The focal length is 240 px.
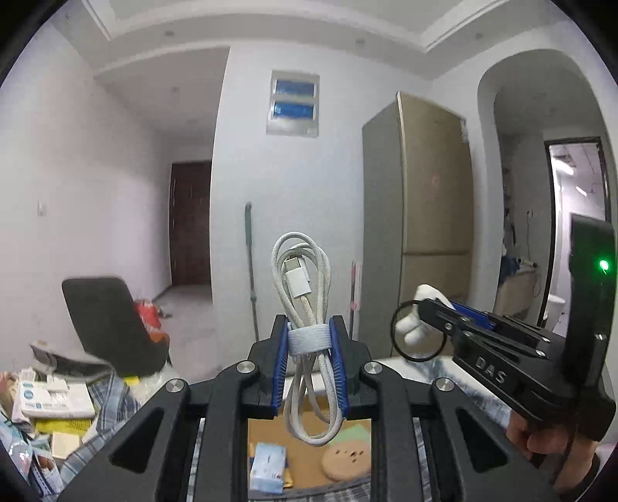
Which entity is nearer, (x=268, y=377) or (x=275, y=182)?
(x=268, y=377)

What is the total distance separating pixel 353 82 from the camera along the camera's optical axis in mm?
1330

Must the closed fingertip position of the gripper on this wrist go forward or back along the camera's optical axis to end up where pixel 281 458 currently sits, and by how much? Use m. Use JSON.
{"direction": "forward", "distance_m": 0.101}

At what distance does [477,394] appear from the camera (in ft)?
1.009

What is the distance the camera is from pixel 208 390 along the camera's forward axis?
0.067m

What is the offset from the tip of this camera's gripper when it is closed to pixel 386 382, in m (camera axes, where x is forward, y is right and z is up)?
(-0.063, 0.026, -0.005)

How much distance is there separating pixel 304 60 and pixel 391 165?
41.10 inches

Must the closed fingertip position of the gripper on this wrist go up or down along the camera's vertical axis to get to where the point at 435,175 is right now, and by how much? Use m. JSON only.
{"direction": "up", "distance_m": 0.460}

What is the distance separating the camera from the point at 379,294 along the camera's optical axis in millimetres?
1295

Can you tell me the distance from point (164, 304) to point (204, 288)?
0.926m

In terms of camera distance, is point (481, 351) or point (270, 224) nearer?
point (481, 351)

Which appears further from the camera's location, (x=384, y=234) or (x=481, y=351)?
(x=384, y=234)

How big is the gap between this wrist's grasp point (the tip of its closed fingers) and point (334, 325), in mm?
25

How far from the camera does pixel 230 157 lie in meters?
1.255

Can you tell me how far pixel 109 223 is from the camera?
1749mm

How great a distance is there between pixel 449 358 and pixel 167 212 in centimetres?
418.5

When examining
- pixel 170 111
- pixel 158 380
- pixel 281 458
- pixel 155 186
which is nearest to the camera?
pixel 281 458

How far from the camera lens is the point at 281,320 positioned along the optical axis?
11.2 centimetres

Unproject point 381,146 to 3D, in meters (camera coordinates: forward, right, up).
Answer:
(1.162, 0.403, 0.627)

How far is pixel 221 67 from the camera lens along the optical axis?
139.5cm

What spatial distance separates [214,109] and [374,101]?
1.896m

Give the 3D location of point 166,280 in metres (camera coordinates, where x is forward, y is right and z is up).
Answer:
(3.429, -2.355, -0.339)

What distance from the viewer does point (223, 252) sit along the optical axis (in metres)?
1.319

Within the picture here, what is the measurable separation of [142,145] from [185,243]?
183.1 centimetres

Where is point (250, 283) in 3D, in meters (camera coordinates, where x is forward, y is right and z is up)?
(1.374, -0.347, -0.137)

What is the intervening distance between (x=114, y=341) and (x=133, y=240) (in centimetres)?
222.3

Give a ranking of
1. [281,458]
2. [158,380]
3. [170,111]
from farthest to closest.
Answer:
[170,111] > [158,380] > [281,458]
